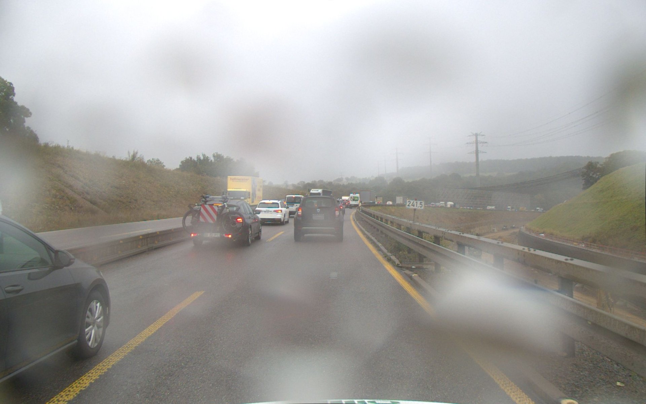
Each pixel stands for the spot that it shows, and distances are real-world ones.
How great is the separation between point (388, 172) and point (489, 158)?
2.88m

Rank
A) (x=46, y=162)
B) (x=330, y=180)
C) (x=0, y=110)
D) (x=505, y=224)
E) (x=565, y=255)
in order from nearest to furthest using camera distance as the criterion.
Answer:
(x=565, y=255)
(x=505, y=224)
(x=330, y=180)
(x=46, y=162)
(x=0, y=110)

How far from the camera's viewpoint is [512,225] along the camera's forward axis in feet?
50.7

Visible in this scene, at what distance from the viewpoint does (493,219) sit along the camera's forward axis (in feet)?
51.2

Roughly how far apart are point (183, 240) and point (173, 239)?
0.30m

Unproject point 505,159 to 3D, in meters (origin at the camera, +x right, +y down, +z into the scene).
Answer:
(5.02, -1.05, 15.42)

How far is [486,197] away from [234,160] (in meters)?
7.37

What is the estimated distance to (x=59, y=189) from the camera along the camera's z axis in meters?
43.0

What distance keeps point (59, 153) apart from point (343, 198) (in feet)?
153

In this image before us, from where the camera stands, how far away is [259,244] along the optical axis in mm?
16048

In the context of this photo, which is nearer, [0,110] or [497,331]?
[497,331]

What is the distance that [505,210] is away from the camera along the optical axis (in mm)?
15397

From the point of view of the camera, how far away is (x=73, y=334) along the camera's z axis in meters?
4.74

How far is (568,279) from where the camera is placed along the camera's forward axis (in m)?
5.05

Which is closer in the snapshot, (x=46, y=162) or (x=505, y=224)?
(x=505, y=224)

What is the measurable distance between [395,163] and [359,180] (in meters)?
1.17

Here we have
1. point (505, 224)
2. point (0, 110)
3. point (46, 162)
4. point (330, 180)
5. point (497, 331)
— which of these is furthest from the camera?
point (0, 110)

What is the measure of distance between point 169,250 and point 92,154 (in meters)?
51.2

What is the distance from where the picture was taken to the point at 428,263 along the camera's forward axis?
42.5 feet

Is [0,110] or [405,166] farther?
[0,110]

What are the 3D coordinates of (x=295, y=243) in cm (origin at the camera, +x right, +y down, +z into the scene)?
(-114, 147, 1884)

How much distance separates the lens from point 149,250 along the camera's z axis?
50.3 feet

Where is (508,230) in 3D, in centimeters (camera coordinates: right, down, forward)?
(513, 87, 1542)
